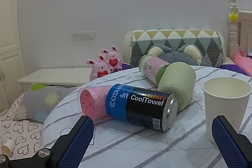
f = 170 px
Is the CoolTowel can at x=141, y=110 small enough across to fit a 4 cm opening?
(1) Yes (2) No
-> 2
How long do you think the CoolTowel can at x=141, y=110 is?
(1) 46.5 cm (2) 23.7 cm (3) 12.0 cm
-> 3
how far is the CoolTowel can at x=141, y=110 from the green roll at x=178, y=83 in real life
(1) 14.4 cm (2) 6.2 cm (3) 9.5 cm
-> 3
